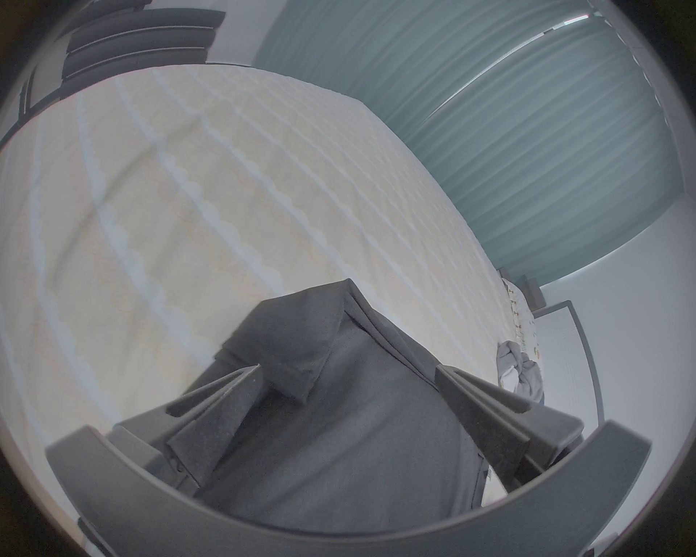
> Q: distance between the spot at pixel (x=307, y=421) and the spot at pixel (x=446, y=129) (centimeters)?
~151.5 centimeters
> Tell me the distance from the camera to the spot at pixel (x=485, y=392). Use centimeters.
~5.6 centimeters
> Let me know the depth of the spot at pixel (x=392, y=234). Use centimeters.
~30.6 centimeters
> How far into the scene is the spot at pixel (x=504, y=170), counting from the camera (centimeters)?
~91.6 centimeters
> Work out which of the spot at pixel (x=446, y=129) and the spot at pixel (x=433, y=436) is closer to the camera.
The spot at pixel (x=433, y=436)
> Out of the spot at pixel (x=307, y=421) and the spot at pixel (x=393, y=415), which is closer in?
The spot at pixel (x=307, y=421)
